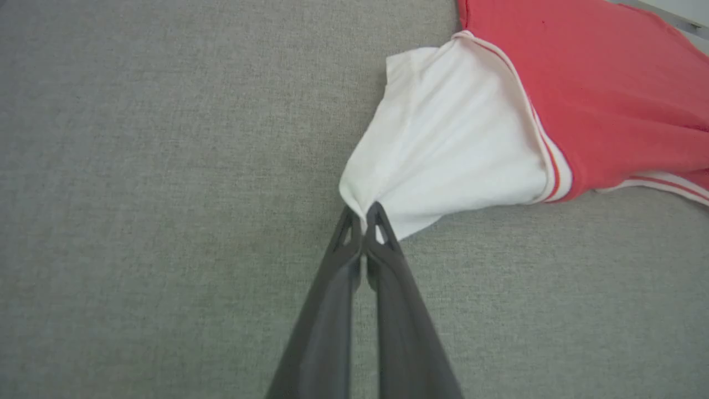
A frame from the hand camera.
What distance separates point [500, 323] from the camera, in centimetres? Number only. 14.9
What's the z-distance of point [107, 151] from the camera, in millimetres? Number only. 143
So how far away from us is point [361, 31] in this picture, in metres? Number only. 0.196
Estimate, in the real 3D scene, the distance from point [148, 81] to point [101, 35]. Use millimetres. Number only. 55
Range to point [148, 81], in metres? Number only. 0.160
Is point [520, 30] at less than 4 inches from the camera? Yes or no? no
